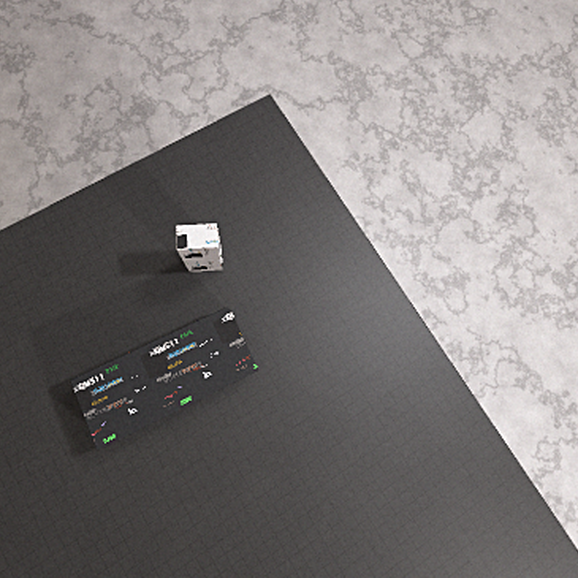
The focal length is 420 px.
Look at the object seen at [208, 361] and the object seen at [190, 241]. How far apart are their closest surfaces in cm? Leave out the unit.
5.2

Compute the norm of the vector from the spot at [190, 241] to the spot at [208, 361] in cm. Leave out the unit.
13.1

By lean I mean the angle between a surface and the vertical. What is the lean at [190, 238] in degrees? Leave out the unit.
90

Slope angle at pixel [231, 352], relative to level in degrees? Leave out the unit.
0

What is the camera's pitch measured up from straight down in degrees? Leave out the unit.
12

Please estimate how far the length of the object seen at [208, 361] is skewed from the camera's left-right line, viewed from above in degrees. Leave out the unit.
26

